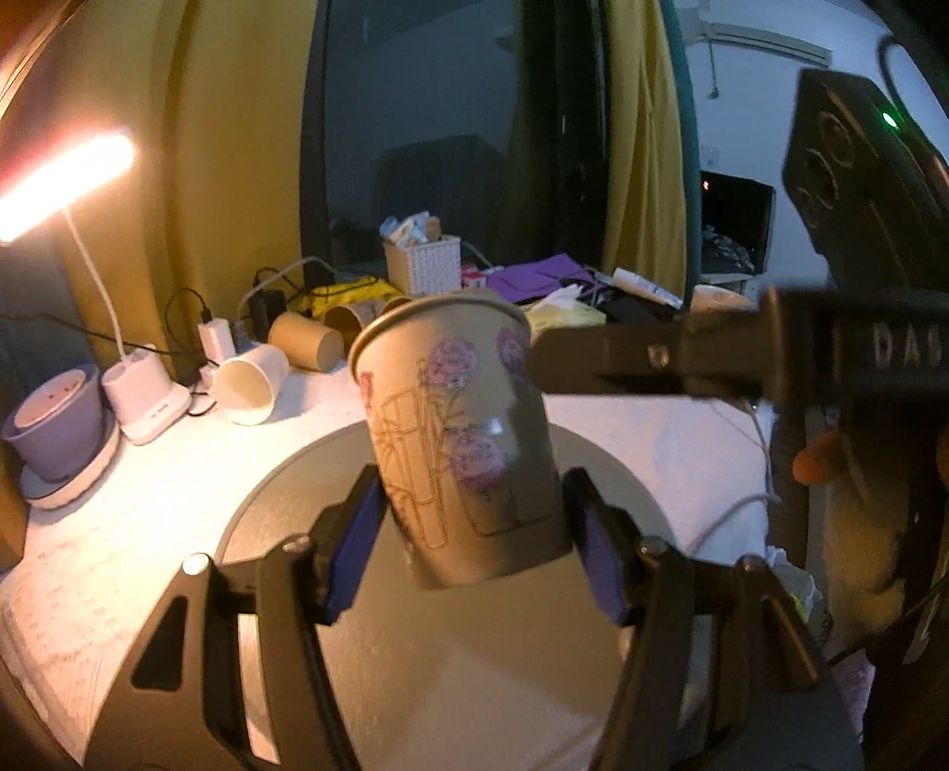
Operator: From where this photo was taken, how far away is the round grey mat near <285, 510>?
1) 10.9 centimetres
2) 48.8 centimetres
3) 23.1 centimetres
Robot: 3
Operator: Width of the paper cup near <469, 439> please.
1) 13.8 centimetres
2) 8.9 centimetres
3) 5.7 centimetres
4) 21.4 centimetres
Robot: 3
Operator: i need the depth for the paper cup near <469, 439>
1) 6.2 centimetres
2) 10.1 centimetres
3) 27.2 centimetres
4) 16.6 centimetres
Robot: 2
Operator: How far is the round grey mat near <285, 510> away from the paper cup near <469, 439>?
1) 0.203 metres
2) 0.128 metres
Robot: 1
